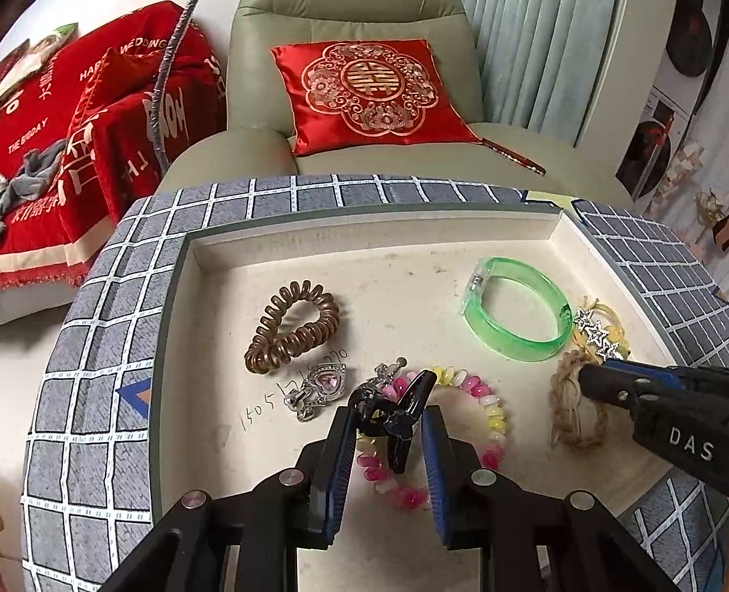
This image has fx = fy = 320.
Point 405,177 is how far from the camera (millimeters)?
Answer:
Its depth is about 310 mm.
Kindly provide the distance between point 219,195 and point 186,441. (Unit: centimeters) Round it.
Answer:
Approximately 23 cm.
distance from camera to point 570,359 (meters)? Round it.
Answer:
About 0.16 m.
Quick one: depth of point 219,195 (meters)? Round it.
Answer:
Depth: 0.28 m.
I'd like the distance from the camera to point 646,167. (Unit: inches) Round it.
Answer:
Around 35 in.
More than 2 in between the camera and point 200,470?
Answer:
Yes.
